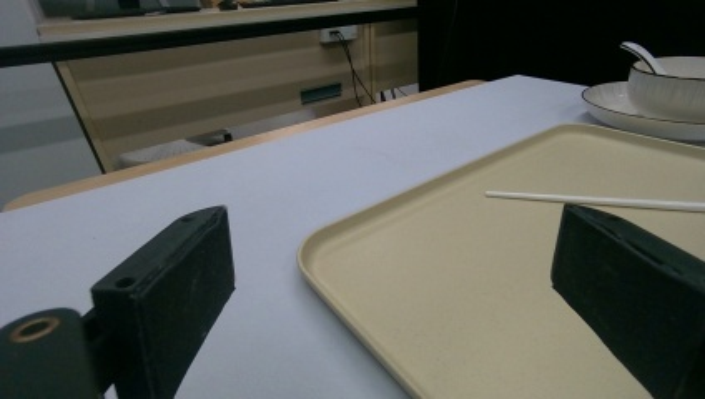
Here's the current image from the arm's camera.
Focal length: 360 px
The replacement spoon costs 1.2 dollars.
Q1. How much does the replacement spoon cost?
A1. 1.2 dollars

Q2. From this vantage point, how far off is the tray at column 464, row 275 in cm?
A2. 22.6 centimeters

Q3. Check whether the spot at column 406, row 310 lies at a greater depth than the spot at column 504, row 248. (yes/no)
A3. no

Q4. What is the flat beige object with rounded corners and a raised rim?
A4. A tray

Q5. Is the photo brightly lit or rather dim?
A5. The photo is rather dim, with a dark area in the background.

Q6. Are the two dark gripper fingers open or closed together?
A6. The gripper fingers are open, with a wide gap between them.

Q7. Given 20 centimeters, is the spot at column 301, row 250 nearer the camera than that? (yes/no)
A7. no

